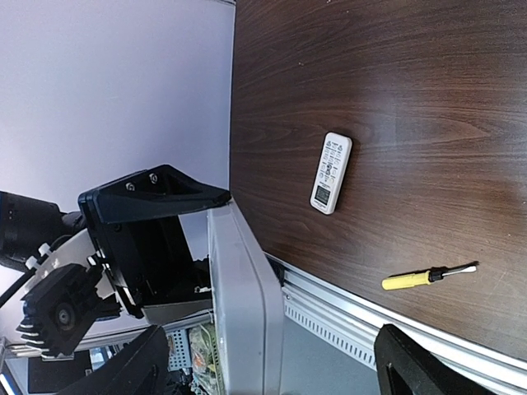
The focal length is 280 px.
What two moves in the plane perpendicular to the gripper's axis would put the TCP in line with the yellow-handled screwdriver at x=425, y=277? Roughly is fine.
Move 21 centimetres to the right and 14 centimetres down.
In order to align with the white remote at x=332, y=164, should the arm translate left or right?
The answer is right.
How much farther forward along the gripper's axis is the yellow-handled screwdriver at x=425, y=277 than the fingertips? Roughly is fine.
Close to 19 centimetres.
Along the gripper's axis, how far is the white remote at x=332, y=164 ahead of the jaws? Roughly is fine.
Approx. 36 centimetres.
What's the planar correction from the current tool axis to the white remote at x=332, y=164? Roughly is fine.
The sideways and vertical offset from the gripper's axis to the white remote at x=332, y=164 is 10 centimetres to the right and 4 centimetres down.
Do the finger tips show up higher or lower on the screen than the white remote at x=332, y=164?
In the frame, the finger tips appear lower than the white remote at x=332, y=164.
